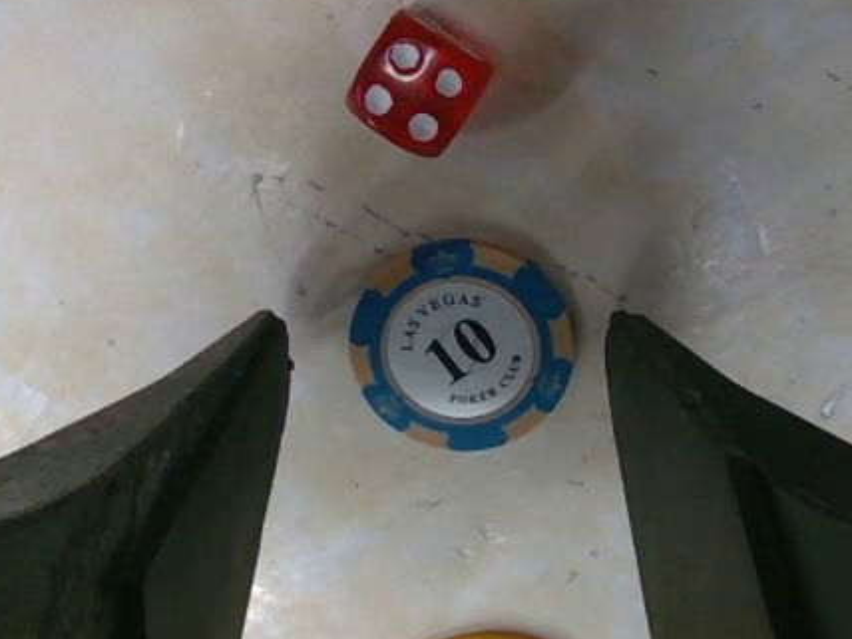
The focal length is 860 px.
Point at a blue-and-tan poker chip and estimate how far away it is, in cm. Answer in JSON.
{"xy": [460, 341], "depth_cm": 15.3}
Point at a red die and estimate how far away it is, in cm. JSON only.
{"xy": [425, 72], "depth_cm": 12.8}
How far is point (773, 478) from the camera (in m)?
0.07
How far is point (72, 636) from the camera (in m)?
0.07
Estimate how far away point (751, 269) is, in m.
0.15
